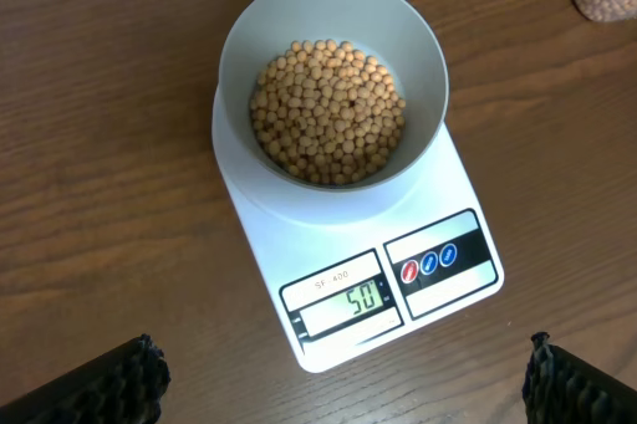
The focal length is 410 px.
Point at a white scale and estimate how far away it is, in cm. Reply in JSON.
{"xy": [377, 259], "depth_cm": 26.5}
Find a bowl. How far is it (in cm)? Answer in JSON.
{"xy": [383, 25], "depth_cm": 23.4}
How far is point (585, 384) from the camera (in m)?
0.079
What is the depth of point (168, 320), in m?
0.266
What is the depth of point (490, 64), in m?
0.312
